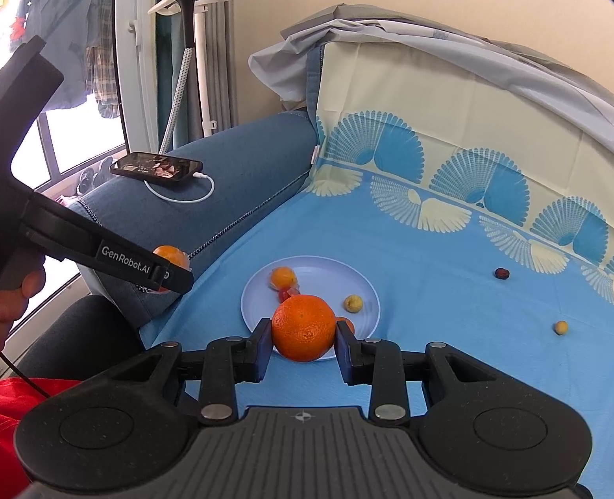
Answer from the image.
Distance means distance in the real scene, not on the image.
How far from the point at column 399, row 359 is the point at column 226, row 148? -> 54.7 cm.
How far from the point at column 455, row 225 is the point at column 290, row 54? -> 63.3 cm.
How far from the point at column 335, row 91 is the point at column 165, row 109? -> 60.3 cm.
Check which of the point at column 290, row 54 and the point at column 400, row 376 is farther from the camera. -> The point at column 290, row 54.
